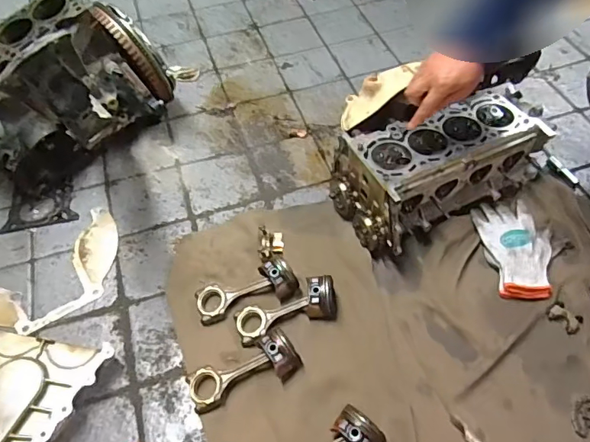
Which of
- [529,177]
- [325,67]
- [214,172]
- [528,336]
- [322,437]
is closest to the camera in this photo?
[322,437]

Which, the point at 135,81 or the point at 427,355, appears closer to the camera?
the point at 427,355

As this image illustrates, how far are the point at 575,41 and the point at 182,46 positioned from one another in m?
0.964

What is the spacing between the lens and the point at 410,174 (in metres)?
0.767

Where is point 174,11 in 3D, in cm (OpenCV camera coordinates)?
(-32.7, -57.1, 129.4)

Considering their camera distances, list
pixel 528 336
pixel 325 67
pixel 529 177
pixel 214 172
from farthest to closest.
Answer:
pixel 325 67 → pixel 214 172 → pixel 529 177 → pixel 528 336

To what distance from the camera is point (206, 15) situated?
128.0 centimetres

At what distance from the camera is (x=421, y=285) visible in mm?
822

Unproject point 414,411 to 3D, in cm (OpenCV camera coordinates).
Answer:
(18.0, 28.5, 69.9)

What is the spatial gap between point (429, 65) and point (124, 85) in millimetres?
591

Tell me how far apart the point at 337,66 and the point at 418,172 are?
1.616 ft

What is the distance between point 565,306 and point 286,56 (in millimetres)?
832

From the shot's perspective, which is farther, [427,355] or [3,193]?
[3,193]

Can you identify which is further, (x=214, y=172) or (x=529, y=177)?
(x=214, y=172)

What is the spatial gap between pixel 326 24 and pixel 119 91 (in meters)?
0.578

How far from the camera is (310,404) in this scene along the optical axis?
711mm

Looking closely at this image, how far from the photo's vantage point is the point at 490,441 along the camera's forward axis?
66.5 cm

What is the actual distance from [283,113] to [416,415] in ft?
2.275

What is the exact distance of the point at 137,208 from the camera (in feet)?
3.095

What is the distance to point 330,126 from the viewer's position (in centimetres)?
105.5

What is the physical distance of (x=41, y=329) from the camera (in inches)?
31.43

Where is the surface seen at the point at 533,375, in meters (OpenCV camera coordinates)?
(0.377, 0.244, 0.731)

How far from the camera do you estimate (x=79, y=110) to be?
0.699m
